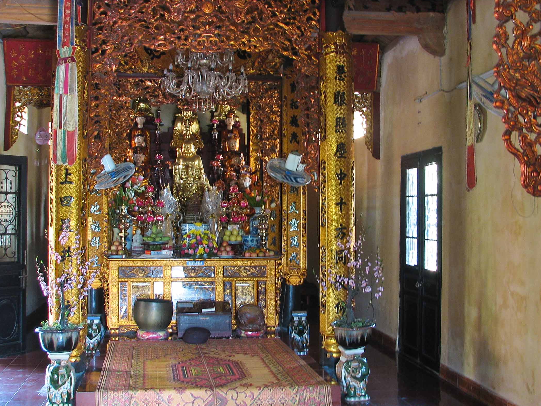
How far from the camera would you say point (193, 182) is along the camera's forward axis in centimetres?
927

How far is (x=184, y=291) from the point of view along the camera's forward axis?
23.0 feet

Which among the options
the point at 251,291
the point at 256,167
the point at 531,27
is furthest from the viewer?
the point at 256,167

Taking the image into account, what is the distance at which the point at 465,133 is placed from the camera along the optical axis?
5172mm

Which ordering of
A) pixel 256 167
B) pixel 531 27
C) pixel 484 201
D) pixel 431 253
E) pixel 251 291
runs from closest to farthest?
pixel 531 27 < pixel 484 201 < pixel 431 253 < pixel 251 291 < pixel 256 167

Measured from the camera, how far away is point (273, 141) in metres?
7.93

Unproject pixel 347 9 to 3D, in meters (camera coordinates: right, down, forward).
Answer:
(0.74, -1.87, 5.61)

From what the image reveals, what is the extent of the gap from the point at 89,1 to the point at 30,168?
12.6 feet

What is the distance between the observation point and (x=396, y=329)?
6740 mm

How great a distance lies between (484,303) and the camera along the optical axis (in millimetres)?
5038

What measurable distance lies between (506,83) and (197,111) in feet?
20.8

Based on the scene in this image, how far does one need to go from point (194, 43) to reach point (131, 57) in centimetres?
248

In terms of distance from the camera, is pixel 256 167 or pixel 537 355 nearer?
pixel 537 355

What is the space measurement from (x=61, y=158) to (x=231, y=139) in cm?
462

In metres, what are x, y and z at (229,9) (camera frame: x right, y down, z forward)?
(-0.37, -1.74, 5.19)

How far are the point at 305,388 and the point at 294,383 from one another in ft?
0.43

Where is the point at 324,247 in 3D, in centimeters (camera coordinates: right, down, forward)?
(51, 42, 544)

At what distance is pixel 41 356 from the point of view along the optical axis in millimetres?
6422

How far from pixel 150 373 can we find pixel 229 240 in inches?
112

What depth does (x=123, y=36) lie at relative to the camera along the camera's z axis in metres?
5.16

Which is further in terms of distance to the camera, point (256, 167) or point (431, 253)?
point (256, 167)

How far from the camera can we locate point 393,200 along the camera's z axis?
22.8 ft

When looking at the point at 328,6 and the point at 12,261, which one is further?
the point at 12,261
